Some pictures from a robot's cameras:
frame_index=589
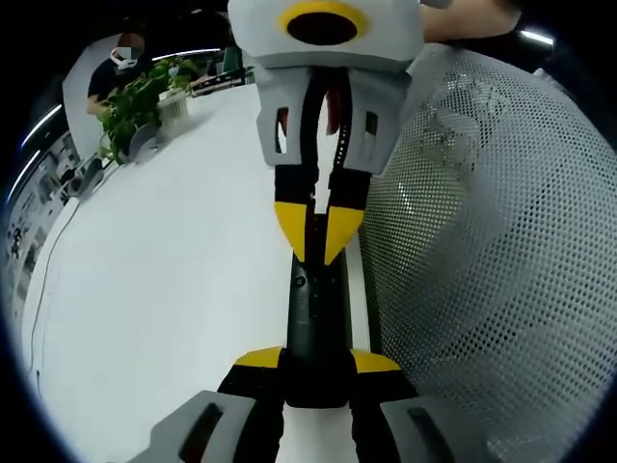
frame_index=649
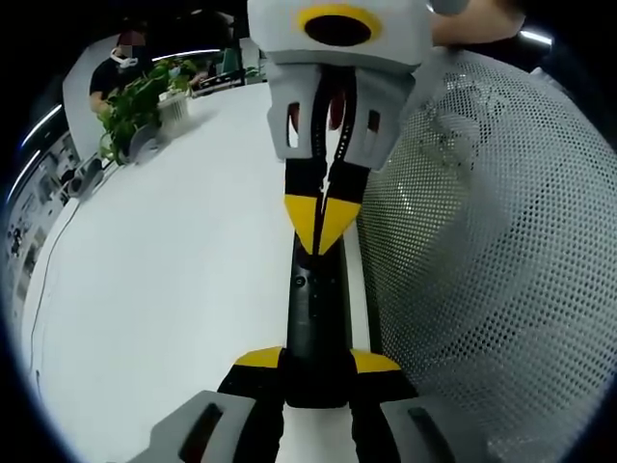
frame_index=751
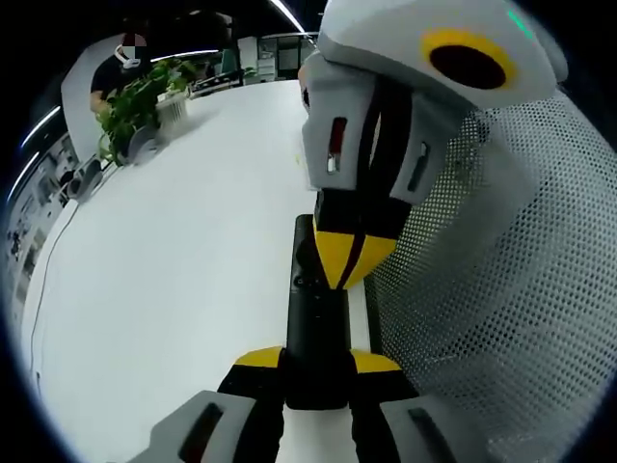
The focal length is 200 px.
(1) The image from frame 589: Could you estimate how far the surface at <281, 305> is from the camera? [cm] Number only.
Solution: 14.4
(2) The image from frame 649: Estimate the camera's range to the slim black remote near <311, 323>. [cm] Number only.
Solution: 12.2
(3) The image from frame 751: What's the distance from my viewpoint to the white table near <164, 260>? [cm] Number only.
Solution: 16.5
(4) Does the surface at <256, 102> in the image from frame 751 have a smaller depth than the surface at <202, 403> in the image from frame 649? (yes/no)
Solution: No.
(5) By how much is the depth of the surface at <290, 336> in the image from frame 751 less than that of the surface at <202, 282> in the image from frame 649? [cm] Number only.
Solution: 3.4
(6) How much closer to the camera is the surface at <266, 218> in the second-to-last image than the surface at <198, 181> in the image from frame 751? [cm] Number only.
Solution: 4.8
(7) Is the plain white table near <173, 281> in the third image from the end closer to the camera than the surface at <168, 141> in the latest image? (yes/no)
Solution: Yes.
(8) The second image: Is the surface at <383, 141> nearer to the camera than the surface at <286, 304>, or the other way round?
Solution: surface at <383, 141>
